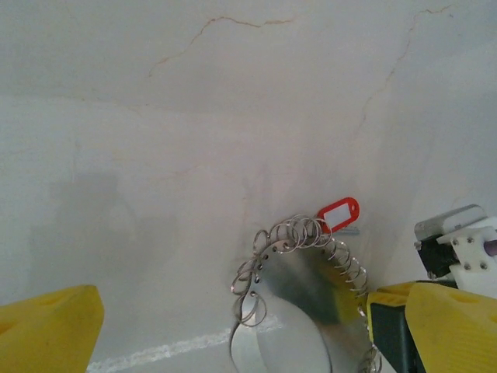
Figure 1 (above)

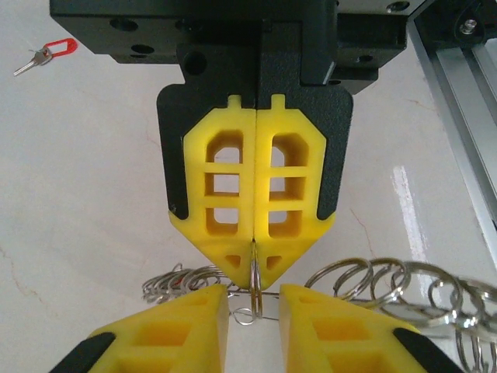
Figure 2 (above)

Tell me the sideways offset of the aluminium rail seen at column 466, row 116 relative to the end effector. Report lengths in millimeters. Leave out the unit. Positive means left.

-181

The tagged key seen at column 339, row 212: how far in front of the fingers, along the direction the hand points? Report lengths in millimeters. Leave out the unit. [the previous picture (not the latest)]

159

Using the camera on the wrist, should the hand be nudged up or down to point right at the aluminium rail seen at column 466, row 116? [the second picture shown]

up

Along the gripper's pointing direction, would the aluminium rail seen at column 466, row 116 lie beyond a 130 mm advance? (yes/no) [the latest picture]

Yes.

